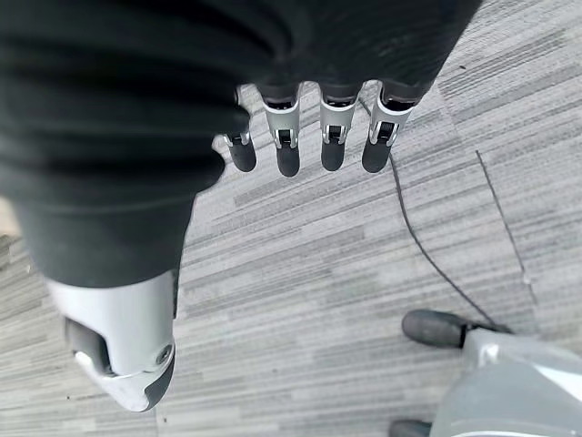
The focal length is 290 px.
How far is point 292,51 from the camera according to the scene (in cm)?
6.3

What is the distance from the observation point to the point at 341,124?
5.85 inches

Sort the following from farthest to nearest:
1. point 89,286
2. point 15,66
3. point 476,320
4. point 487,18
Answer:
point 487,18 → point 476,320 → point 89,286 → point 15,66

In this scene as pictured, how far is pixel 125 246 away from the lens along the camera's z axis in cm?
6.7

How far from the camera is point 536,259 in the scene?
1.673ft

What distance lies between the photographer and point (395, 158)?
2.045 ft

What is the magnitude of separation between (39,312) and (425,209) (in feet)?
4.275

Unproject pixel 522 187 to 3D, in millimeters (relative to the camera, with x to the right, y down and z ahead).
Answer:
(453, -84, 531)

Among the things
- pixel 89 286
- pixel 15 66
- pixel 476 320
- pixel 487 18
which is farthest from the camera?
pixel 487 18

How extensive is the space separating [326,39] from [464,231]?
0.609m

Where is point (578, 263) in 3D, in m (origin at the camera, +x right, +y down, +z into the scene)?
(0.517, 0.053, 0.487)

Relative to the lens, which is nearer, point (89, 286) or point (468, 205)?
point (89, 286)

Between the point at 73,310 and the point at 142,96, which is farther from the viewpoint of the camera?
the point at 73,310

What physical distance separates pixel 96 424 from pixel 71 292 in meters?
1.091

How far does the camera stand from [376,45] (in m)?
0.068

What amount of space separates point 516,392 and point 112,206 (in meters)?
0.368

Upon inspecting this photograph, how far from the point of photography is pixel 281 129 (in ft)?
0.523

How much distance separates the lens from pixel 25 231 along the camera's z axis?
60 mm

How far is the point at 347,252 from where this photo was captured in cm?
63.7

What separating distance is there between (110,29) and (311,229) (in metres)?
0.641

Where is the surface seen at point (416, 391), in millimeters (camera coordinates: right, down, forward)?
(268, 308, 556)

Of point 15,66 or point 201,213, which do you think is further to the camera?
point 201,213

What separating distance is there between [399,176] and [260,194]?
331 millimetres
